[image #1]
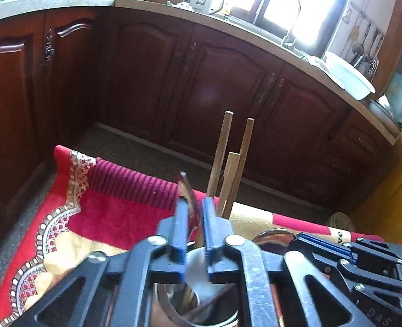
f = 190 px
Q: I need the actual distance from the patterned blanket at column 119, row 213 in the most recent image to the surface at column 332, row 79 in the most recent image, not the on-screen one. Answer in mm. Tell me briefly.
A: My estimate is 936 mm.
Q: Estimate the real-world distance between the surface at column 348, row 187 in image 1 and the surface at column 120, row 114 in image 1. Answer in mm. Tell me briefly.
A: The distance is about 1515 mm.
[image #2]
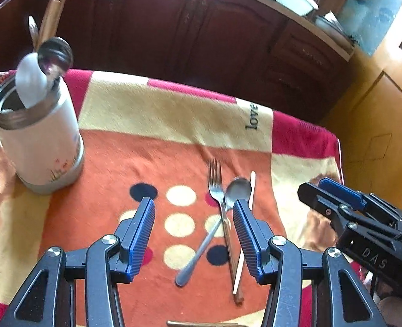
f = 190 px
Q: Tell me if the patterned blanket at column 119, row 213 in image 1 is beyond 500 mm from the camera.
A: No.
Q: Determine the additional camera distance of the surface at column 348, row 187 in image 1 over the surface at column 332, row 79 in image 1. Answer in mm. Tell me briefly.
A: The surface at column 348, row 187 in image 1 is 369 mm farther back.
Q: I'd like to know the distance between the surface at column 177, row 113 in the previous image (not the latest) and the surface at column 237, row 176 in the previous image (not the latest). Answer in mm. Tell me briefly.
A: They're about 844 mm apart.
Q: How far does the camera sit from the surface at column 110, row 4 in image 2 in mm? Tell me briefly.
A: The depth is 587 mm.
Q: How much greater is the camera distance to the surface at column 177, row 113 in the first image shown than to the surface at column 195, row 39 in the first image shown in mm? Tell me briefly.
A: Around 249 mm, I think.
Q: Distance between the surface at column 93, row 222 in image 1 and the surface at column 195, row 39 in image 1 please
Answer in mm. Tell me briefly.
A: Around 764 mm.
